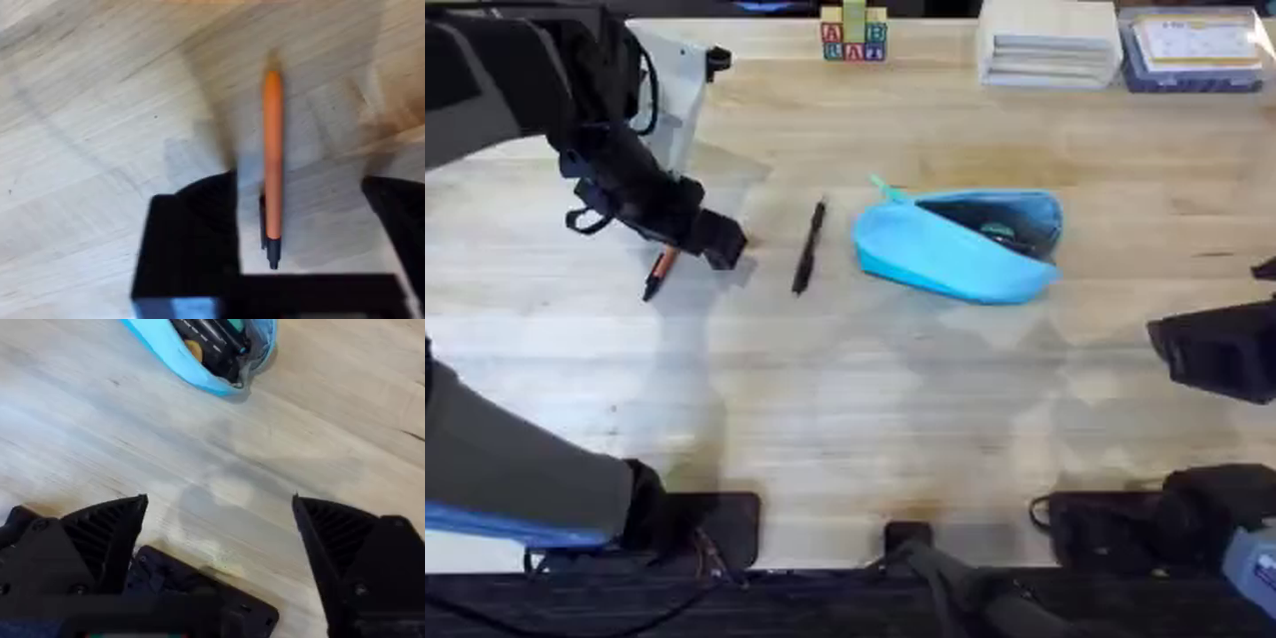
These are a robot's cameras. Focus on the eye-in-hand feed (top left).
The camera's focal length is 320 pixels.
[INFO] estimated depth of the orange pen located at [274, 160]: 7.5 inches.
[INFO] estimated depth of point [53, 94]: 7.4 inches.
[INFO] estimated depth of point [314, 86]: 6.9 inches.
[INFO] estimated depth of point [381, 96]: 6.9 inches.
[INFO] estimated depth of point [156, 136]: 7.7 inches.
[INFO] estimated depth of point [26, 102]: 7.6 inches.
